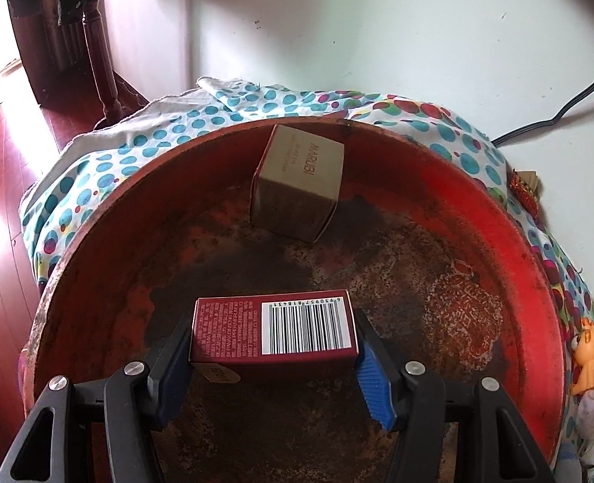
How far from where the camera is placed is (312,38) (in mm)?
368

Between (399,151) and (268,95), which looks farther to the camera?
(268,95)

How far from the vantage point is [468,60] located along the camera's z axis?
0.237m

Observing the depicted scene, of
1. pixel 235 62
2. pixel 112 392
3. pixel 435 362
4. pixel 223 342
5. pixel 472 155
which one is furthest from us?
pixel 235 62

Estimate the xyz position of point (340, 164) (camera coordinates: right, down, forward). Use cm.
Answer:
(2.4, -4.2, 14.6)

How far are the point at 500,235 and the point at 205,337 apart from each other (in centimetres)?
22.1

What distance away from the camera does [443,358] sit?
0.149 m

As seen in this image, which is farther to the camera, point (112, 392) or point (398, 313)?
point (398, 313)

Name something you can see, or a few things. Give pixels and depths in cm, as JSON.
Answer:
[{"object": "dark red box", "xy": [275, 329], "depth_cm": 9.8}, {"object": "tan cardboard box", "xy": [297, 180], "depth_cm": 13.3}, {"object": "dotted cloth", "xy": [103, 176], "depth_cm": 28.3}, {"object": "round red tray", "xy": [493, 206], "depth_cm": 17.9}]

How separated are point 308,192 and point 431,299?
0.365ft

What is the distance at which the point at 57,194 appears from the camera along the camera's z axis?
274 millimetres

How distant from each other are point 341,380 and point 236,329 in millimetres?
70

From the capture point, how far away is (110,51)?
1.013 m

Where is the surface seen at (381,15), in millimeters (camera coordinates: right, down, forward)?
(122, -304, 271)

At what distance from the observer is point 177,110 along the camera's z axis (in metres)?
0.439

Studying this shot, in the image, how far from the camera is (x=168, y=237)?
0.493 ft

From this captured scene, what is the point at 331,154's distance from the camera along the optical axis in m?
0.148

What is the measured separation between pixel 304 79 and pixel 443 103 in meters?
0.248
